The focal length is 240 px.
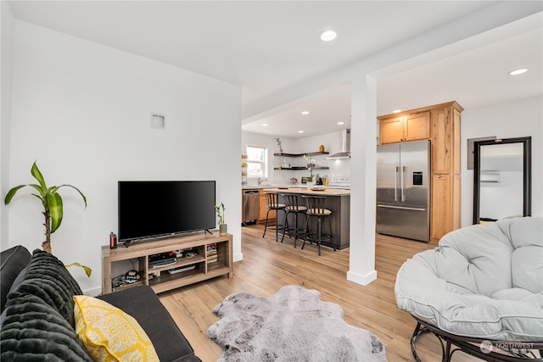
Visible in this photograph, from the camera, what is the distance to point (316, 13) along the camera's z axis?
2.00 metres

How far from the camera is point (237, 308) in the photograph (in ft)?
7.23

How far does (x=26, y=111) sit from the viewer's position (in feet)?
6.96

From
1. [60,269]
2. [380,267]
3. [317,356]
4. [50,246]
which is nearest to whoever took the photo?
[60,269]

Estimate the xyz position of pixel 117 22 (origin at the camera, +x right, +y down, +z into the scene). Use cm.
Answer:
(-135, -139, 213)

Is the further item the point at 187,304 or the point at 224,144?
the point at 224,144

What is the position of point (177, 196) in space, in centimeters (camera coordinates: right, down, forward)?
(-106, 17, 276)

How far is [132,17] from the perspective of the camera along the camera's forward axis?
206cm

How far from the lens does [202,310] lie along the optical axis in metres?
2.21

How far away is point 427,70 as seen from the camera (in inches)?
120

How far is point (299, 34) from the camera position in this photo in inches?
90.0

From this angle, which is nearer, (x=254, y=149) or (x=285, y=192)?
(x=285, y=192)

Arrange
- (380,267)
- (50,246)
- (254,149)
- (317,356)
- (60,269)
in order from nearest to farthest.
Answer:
1. (60,269)
2. (317,356)
3. (50,246)
4. (380,267)
5. (254,149)

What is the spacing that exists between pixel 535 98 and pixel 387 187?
266cm

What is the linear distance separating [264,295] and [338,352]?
39.7 inches

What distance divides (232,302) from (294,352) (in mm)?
844

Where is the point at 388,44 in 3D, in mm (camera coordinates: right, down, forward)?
(1182, -1384, 2471)

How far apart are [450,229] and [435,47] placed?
351 cm

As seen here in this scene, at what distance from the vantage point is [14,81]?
6.79 feet

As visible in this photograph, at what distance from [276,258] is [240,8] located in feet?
9.98

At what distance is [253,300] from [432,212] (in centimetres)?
397

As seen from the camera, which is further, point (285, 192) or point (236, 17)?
point (285, 192)

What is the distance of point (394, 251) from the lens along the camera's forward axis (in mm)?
4023
